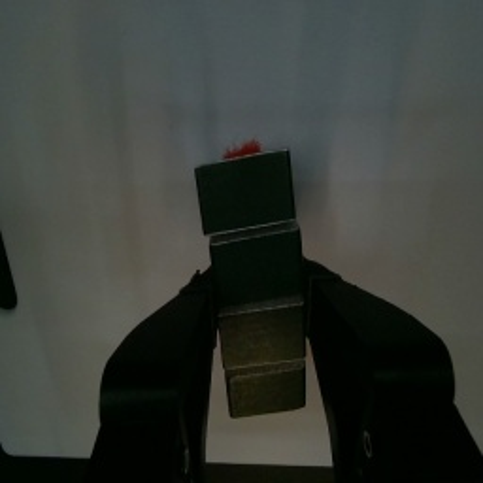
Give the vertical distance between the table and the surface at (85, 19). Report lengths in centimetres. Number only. 0.0
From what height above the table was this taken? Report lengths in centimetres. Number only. 14.9
